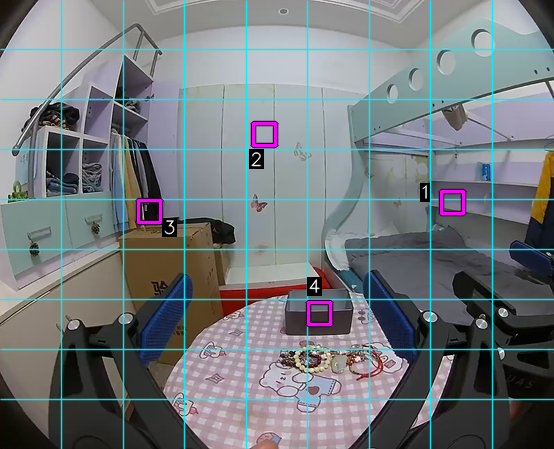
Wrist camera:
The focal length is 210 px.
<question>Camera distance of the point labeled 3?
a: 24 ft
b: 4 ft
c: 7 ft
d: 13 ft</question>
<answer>b</answer>
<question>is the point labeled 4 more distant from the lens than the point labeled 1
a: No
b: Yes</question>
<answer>a</answer>
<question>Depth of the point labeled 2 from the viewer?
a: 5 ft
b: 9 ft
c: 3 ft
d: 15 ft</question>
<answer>a</answer>
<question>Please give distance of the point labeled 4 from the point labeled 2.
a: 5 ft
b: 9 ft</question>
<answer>a</answer>
